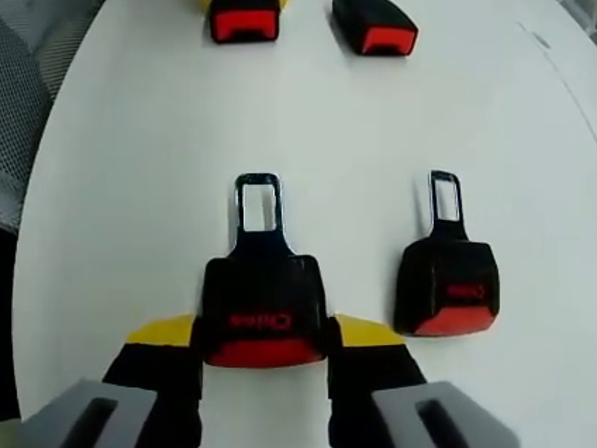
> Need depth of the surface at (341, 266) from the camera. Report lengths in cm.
Around 14.3 cm.
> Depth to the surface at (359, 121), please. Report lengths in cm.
Close to 17.6 cm.
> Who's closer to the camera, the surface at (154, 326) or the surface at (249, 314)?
The surface at (154, 326), I think.
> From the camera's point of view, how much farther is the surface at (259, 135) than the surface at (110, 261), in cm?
3.6 cm farther.
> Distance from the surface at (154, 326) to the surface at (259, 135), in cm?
roughly 11.5 cm
